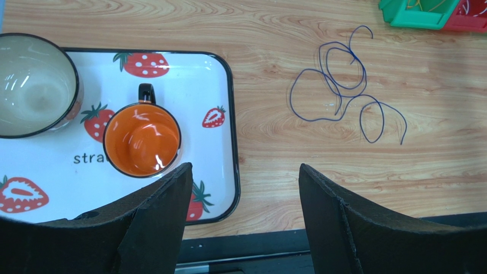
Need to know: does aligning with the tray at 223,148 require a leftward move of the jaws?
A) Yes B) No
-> A
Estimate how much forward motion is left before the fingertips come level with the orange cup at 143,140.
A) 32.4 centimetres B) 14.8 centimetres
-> B
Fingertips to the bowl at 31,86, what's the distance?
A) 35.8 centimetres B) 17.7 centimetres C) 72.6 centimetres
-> A
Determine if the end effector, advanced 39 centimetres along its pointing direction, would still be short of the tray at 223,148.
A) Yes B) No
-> B
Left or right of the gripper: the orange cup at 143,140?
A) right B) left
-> B
